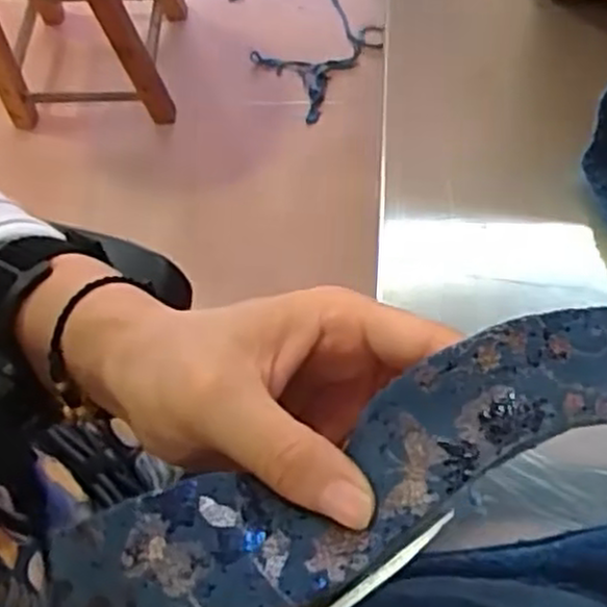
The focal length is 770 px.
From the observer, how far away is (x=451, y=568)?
25.2 cm

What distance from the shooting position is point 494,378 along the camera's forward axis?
20.7cm

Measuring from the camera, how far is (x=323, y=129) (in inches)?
55.48

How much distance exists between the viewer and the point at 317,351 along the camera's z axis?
24.6cm

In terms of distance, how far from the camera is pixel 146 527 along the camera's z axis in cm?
21.5

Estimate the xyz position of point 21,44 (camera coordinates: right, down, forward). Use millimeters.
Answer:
(-562, -525, 1581)

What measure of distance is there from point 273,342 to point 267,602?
7.4 cm

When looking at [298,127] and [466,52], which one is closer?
[466,52]

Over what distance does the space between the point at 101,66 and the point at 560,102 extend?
121.7 cm

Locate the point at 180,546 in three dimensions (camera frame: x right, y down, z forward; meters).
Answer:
(-0.031, 0.062, 0.211)

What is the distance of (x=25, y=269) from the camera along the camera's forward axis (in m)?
0.308

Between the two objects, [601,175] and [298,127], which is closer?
[601,175]

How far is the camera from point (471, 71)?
600mm

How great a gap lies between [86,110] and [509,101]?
3.456 ft

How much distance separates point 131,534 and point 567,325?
12.8 cm

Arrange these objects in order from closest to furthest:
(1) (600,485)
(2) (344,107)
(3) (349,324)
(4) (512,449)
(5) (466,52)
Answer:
(4) (512,449) < (3) (349,324) < (1) (600,485) < (5) (466,52) < (2) (344,107)

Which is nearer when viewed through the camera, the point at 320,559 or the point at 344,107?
the point at 320,559

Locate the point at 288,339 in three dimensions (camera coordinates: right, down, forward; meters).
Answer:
(-0.004, 0.011, 0.244)

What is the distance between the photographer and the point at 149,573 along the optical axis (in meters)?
0.214

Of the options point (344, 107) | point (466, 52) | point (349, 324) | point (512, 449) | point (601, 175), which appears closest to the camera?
point (512, 449)

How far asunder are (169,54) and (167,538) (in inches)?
55.75

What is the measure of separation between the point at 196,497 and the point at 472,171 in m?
0.497

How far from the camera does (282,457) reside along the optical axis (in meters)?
0.219
